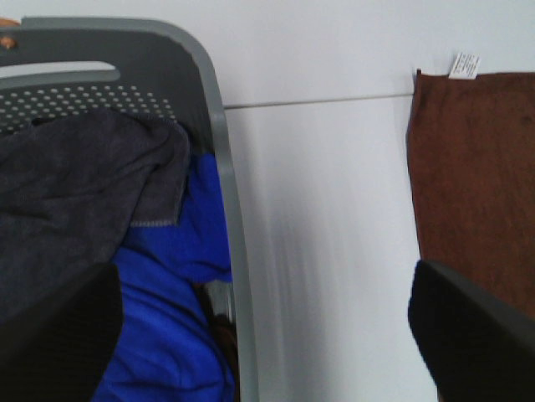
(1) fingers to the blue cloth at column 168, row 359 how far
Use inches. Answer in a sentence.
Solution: From the end effector fingertips to the blue cloth it is 10.1 inches.
